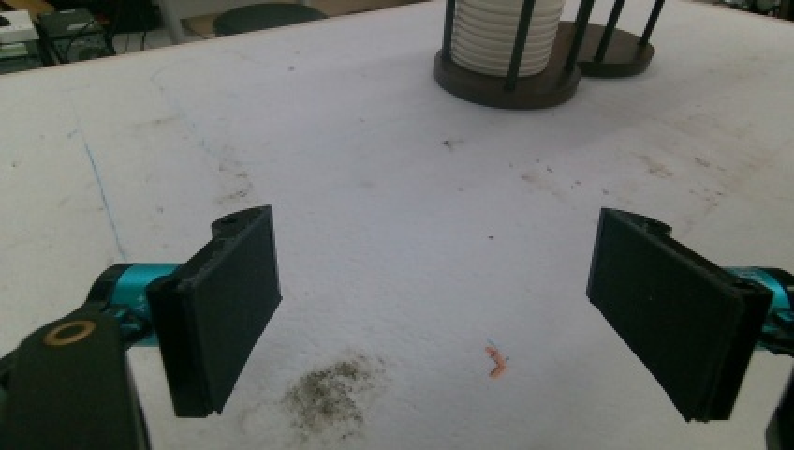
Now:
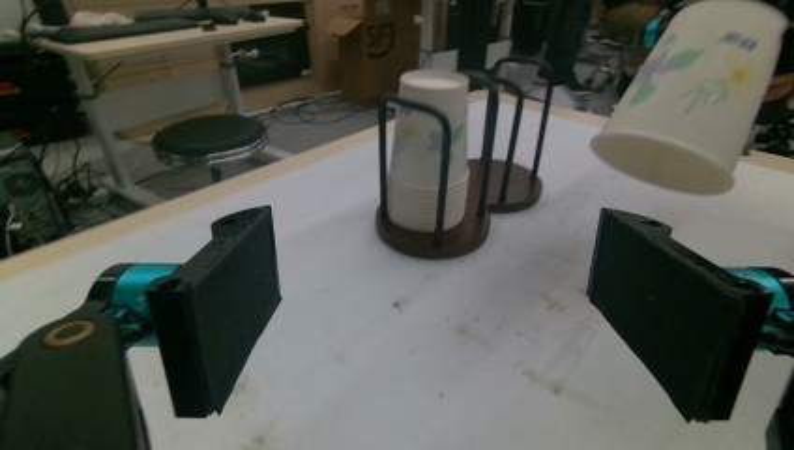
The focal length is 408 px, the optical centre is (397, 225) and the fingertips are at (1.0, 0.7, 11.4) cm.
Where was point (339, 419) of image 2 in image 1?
[356, 240]
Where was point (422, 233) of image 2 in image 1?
[490, 76]
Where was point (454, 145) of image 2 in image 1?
out of view
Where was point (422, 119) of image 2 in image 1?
out of view
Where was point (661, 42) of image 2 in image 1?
out of view
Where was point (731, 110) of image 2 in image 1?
out of view
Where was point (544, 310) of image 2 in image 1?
[643, 172]
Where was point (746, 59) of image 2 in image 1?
out of view
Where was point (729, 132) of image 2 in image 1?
out of view
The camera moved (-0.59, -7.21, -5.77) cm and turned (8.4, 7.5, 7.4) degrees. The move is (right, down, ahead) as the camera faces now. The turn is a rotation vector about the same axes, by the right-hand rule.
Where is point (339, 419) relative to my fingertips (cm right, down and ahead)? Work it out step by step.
Same point in image 1: (356, 240)
Lens distortion: small
With the camera's turn undone = (356, 240) rotated by (-8.4, -7.5, -7.4) degrees = (306, 311)
Disparity in y = 311 - 419 = -108 px
Pixels from centre = 311 - 225 = 86 px
Depth = (focal length · move down - pixels from centre · move ahead) / disparity = (408 · (-7.21) - 86 · (-5.77)) / (-108) = (-2941.68 - (-496.22)) / (-108) = -2445.46 / (-108) = 22.6 cm
Right of the camera = (x - centre x) · depth / focal length = (339 - 397) · 22.6 / 408 = -3.2 cm
Down from the camera = (y - centre y) · depth / focal length = (419 - 225) · 22.6 / 408 = 10.7 cm
Offset = (right, down, depth) - fingertips = (-3.2, 10.7, 22.6) - (1.0, 0.7, 11.4) = (-4.2, 10.0, 11.2) cm
Would the fingertips close on that exact spot? no
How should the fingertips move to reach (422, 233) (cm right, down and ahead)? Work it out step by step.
Same point in image 1: (490, 76)
Lens distortion: small
With the camera's turn undone = (490, 76) rotated by (-8.4, -7.5, -7.4) degrees = (418, 136)
Disparity in y = 136 - 233 = -97 px
Pixels from centre = 136 - 225 = -89 px
Depth = (focal length · move down - pixels from centre · move ahead) / disparity = (408 · (-7.21) - (-89) · (-5.77)) / (-97) = (-2941.68 - 513.53) / (-97) = -3455.21 / (-97) = 35.6 cm
Right of the camera = (x - centre x) · depth / focal length = (422 - 397) · 35.6 / 408 = 2.2 cm
Down from the camera = (y - centre y) · depth / focal length = (233 - 225) · 35.6 / 408 = 0.7 cm
Offset = (right, down, depth) - fingertips = (2.2, 0.7, 35.6) - (1.0, 0.7, 11.4) = (1.2, 0.0, 24.2) cm
Would the fingertips close on that exact spot? no
